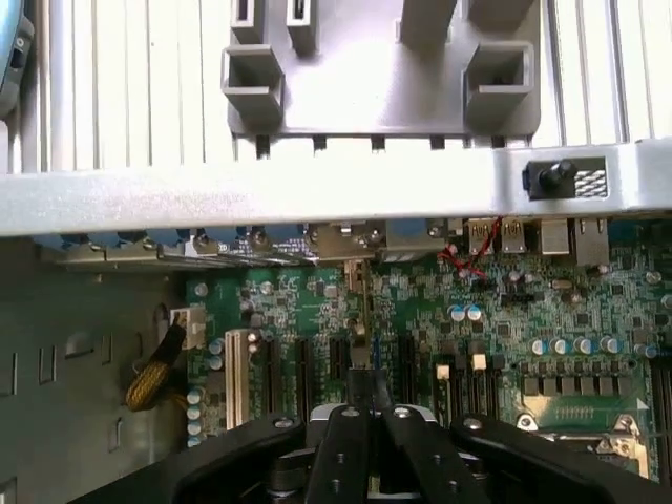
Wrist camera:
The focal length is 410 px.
The distance separating the surface at (x=353, y=198) and the surface at (x=195, y=177) is roughly 4 centimetres.
Measured point to point, the surface at (x=343, y=20) and the surface at (x=40, y=293) are 24 centimetres apart.
As the crow flies, the surface at (x=391, y=182) to the surface at (x=147, y=215) is 6 centimetres.
The surface at (x=391, y=182) lies at roughly 10 centimetres from the camera.
The surface at (x=147, y=215) appears at a camera distance of 11 centimetres.
